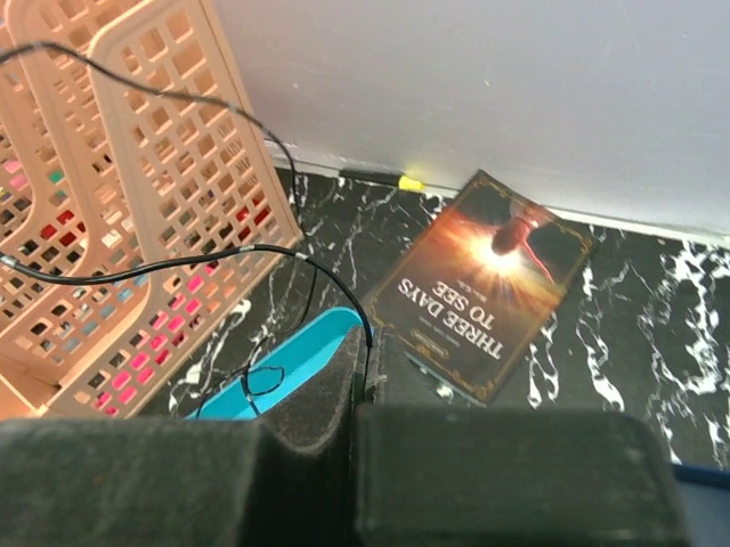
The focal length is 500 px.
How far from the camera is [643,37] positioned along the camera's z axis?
1.168ft

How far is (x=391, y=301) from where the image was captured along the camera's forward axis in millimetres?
456

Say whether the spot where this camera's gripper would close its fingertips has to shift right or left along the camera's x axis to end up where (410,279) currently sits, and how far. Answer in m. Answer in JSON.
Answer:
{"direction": "right", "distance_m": 0.041}

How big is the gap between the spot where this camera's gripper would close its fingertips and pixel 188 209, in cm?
28.4

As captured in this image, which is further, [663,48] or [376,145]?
[376,145]

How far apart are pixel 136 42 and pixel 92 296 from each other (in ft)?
0.840

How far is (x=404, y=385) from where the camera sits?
93 millimetres

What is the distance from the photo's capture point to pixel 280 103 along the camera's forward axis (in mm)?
540

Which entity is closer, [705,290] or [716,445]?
[716,445]

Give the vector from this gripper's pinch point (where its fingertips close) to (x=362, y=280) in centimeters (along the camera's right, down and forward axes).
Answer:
(-0.4, -1.2, 34.2)

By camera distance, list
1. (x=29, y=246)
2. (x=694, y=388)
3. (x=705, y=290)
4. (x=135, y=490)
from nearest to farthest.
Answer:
1. (x=135, y=490)
2. (x=694, y=388)
3. (x=705, y=290)
4. (x=29, y=246)

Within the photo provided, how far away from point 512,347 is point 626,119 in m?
0.223

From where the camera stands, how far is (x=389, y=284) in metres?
0.462

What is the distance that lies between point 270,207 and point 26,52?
205mm

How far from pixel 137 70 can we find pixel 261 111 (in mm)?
270

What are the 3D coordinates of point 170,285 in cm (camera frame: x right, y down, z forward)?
(-15.9, 1.0, 41.7)

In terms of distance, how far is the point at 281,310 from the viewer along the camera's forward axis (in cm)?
48.4

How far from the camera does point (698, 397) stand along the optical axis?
0.396 metres

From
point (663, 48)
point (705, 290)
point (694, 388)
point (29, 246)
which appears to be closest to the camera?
point (663, 48)

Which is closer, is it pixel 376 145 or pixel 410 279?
pixel 410 279

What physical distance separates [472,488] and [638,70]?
0.442 meters

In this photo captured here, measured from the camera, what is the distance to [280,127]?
571mm

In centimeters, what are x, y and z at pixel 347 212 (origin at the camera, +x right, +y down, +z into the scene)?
(-1.8, -6.6, 53.6)

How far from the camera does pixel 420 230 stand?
51.4 centimetres

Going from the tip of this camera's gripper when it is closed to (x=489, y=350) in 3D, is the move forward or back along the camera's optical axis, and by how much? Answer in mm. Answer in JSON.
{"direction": "forward", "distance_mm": 280}

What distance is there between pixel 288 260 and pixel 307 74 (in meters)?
0.186

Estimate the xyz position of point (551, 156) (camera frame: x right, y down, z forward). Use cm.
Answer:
(18.5, -11.6, 47.9)
